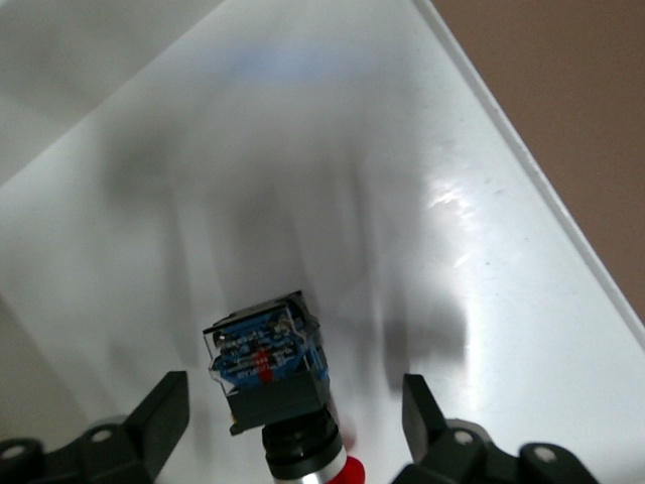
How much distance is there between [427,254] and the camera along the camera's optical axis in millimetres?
149

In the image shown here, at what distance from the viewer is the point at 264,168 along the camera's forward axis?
0.505ft

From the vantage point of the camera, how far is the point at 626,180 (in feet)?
0.466

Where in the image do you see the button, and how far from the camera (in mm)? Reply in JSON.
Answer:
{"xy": [267, 369], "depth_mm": 135}

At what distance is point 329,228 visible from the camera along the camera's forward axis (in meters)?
0.153

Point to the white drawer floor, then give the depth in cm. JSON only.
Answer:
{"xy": [352, 201], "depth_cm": 15.1}

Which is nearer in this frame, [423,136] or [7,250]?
[423,136]

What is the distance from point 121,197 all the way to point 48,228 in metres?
0.039

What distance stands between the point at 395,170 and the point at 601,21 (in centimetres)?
8.8

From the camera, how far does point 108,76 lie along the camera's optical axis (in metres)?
0.148

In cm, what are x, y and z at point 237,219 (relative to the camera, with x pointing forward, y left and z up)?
(15.8, 3.5, 1.0)

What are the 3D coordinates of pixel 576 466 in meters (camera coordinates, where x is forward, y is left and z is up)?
(0.094, -0.061, -0.054)

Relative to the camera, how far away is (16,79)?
0.125m

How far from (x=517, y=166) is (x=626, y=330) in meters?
0.074

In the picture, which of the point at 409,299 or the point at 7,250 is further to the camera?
the point at 7,250

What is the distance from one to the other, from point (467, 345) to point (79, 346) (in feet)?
0.553

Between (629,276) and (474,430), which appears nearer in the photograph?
(474,430)

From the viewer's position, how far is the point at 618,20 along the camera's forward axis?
0.137 m

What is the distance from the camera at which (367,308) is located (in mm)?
155
